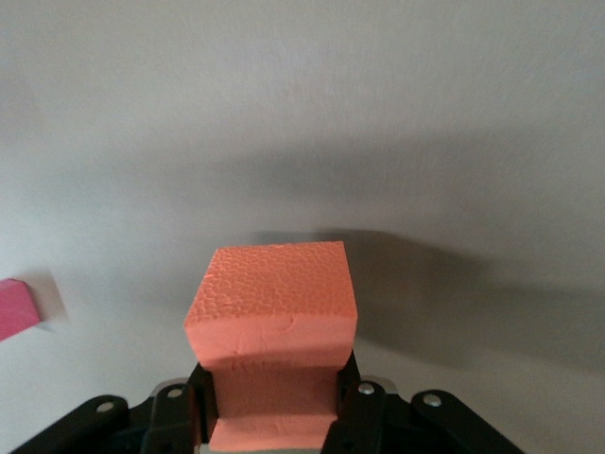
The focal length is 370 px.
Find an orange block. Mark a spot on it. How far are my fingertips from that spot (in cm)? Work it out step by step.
Where the fingertips would meet: pixel (280, 361), depth ≈ 16.4 cm
Orange block: pixel (271, 319), depth ≈ 12.3 cm
Ahead = object depth - fingertip depth = 12.3 - 16.4 = -4.1 cm
Right of the fingertips ≈ 0.0 cm
Down from the fingertips ≈ -2.9 cm
Distance = √(ahead² + right² + down²) = √((-4.1)² + 0.0² + (-2.9)²) = 5.0 cm
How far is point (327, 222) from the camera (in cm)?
20.7
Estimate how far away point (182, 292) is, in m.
0.287
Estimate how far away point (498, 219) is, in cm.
16.5
